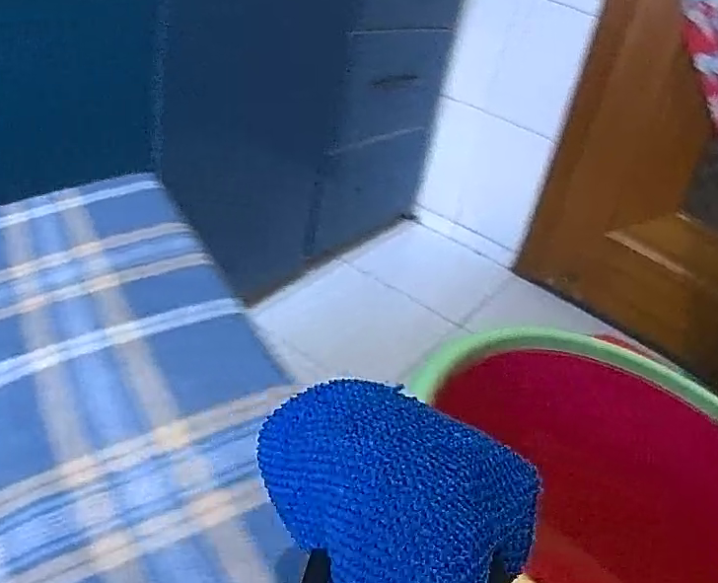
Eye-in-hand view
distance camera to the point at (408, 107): 1.28 m.
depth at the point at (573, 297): 1.35 m.
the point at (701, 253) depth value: 1.11 m.
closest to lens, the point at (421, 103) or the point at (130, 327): The point at (130, 327).
